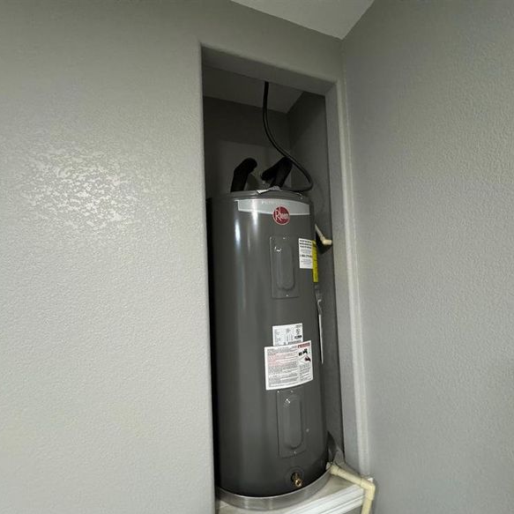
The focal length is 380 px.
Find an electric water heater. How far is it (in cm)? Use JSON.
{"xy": [266, 342], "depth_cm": 159.8}
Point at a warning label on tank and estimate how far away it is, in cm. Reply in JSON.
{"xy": [288, 365], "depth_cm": 162.3}
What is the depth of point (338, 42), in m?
1.887
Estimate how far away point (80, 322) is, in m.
1.335
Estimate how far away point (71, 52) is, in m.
1.395
